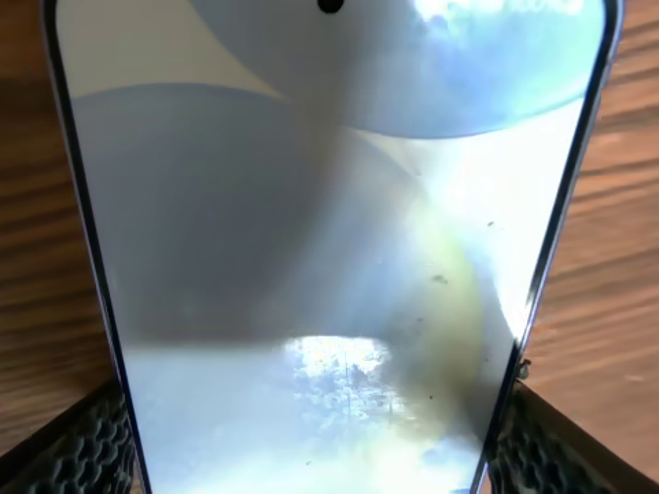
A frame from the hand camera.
Relative to the camera, the phone seen at column 321, row 247 sits at a depth of 73 mm.
The range from the camera to the spot at pixel column 213, row 255 is 72 mm.
The camera sees the spot at pixel column 334, row 240 at a depth of 73 mm.
